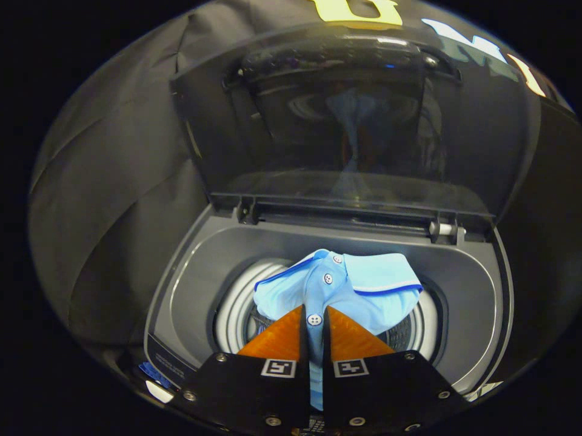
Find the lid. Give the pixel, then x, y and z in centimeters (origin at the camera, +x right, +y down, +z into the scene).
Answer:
(350, 120), at (4.6, -9.4, 14.1)

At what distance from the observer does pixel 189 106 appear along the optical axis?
165 millimetres

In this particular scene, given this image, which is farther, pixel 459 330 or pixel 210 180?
pixel 210 180

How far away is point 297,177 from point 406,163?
0.358 feet

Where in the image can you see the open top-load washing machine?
(474, 315)

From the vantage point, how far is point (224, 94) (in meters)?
0.148

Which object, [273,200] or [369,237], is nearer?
[369,237]

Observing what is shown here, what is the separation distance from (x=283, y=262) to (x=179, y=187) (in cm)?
48.5

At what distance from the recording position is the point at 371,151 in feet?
0.511

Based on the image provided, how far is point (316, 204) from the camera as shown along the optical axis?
0.215 metres

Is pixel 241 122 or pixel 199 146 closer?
pixel 241 122

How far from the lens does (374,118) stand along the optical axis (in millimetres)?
132

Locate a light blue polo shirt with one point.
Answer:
(331, 284)

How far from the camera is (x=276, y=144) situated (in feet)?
0.598

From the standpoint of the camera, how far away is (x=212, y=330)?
0.208m

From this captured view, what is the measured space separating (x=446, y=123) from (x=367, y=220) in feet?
0.461

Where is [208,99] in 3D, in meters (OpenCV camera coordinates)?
(-0.090, -0.139, 0.154)

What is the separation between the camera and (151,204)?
0.497 meters

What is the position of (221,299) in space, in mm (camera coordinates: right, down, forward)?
(-101, 128, 245)

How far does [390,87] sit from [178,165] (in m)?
0.610
